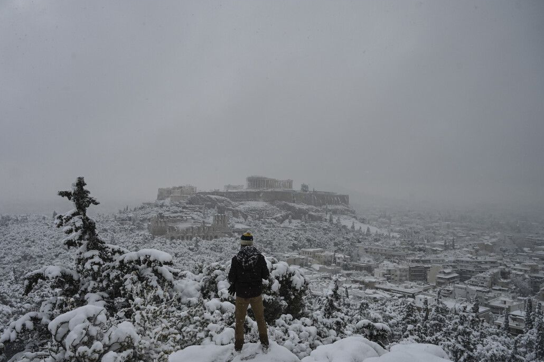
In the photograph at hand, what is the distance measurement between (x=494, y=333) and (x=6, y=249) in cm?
4235

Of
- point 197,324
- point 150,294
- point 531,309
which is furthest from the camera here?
point 531,309

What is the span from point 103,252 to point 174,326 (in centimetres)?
276

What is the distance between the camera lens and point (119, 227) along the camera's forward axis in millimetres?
47684

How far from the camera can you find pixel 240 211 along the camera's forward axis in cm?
7380

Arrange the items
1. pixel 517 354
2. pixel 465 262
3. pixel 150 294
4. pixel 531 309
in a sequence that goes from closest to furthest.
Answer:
1. pixel 150 294
2. pixel 517 354
3. pixel 531 309
4. pixel 465 262

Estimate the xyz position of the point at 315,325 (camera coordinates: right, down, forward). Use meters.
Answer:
(1.12, 3.80, 7.31)

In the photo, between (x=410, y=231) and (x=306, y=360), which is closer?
(x=306, y=360)

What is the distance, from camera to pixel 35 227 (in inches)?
1529

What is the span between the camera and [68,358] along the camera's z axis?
242 cm

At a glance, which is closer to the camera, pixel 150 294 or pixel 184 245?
pixel 150 294

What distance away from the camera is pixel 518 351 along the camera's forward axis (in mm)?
13829

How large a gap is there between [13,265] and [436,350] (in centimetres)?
3185

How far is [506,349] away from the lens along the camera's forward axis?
43.3 ft

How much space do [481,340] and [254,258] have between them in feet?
53.3

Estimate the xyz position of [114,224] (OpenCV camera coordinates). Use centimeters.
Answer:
(-2829, 787, 4971)

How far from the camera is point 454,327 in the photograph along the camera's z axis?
14.0 metres

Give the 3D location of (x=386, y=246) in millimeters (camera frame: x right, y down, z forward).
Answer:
(23215, 13378, 57205)

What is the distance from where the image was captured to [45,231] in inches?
1433

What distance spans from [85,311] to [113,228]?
49.7 metres

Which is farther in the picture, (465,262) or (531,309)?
(465,262)

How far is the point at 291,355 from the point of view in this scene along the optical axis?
3.91 meters

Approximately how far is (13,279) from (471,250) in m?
64.2
